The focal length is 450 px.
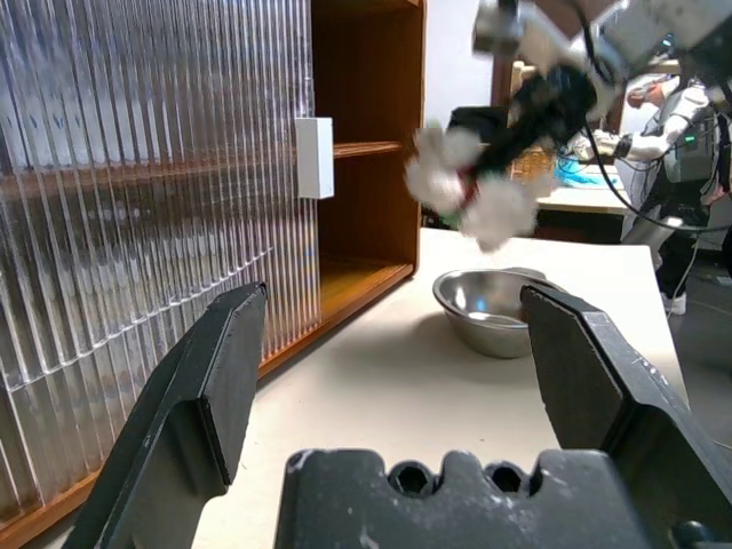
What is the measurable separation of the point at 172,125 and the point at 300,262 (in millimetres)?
146

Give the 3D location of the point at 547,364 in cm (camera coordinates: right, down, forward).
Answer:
(3.9, 1.9, 9.7)

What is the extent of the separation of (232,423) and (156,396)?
0.051ft

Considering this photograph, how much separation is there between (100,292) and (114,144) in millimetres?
74

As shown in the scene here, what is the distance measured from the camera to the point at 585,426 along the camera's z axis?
0.079m

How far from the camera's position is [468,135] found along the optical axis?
37.5 centimetres

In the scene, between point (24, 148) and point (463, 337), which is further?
point (463, 337)

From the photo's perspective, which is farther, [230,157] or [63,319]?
[230,157]

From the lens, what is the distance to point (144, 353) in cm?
24.7

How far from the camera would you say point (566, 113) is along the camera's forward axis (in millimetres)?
352

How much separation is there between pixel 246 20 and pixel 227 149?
85 mm

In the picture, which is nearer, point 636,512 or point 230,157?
point 636,512

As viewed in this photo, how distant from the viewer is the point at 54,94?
195mm

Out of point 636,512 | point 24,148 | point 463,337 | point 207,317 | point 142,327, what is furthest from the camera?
point 463,337

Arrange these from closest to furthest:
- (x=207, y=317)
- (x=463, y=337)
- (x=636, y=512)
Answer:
(x=636, y=512)
(x=207, y=317)
(x=463, y=337)

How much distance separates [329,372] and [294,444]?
8.8cm

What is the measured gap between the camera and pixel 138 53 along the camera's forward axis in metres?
0.226

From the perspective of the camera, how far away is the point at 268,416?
1.013 ft

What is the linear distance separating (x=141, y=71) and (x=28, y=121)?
6.4cm

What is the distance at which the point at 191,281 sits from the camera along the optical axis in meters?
0.270

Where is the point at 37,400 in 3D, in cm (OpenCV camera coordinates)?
(-15.2, 5.7, 20.4)

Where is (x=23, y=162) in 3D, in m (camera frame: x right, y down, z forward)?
(-0.146, -0.049, 0.188)

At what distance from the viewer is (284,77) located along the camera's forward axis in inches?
12.64
